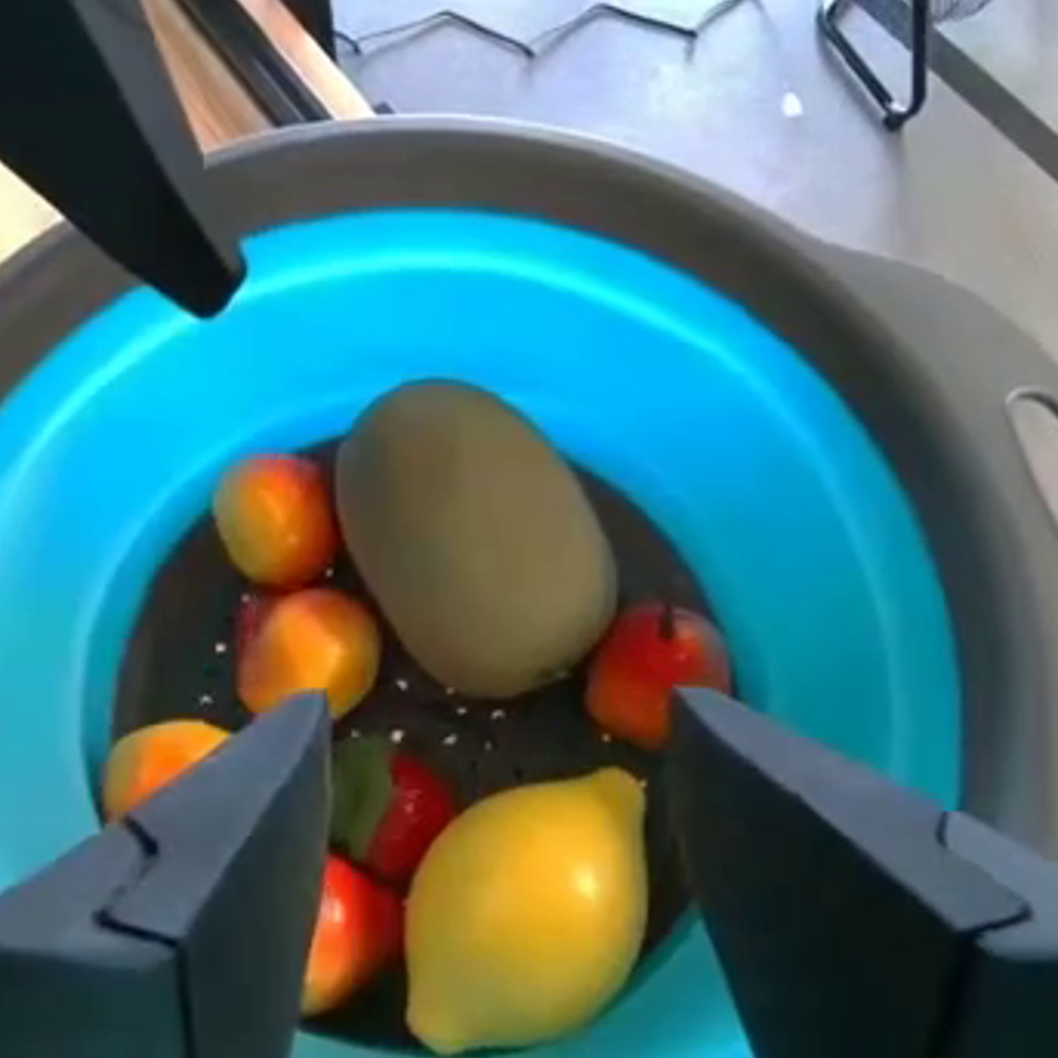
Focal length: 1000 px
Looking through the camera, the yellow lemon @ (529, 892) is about 6.9 in away.
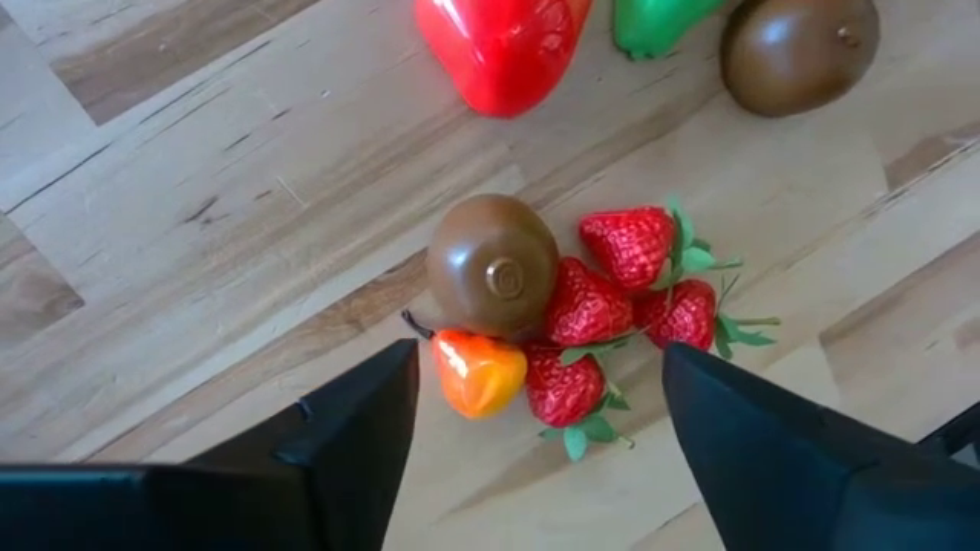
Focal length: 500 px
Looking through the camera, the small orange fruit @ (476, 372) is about 6.8 in away.
